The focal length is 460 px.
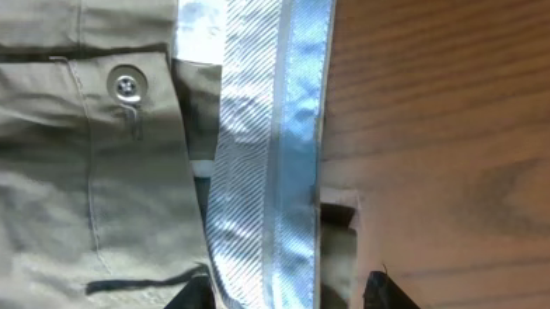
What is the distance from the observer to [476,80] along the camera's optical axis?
0.19 metres

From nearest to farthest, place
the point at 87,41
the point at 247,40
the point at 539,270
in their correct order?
the point at 247,40
the point at 87,41
the point at 539,270

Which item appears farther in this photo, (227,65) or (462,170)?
(462,170)

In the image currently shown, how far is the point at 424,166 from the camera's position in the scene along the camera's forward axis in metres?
0.20

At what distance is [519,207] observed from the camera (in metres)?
0.21

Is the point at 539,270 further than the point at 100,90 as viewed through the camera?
Yes

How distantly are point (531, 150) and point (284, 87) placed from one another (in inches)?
4.83

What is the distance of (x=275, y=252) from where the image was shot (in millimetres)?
153

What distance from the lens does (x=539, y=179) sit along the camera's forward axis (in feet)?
0.67

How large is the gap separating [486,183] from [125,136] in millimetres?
159

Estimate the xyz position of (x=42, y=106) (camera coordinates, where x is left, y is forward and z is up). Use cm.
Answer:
(9.3, 18.3, 1.9)

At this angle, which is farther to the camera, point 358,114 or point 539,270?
point 539,270

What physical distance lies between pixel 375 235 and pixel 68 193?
0.451 feet

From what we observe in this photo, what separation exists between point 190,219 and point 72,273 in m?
0.06

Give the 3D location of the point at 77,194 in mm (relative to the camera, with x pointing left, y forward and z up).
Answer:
(82, 191, -16)

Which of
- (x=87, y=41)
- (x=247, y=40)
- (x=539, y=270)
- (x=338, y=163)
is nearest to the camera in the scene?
(x=247, y=40)

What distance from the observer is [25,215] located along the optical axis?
194 mm

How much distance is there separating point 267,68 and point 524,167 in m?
0.13

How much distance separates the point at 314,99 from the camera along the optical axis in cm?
14.7

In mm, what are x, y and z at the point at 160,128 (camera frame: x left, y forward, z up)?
(45, 182, 10)

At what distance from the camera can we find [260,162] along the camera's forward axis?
0.15 metres

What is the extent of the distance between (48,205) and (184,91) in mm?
76

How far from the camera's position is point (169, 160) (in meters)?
0.18
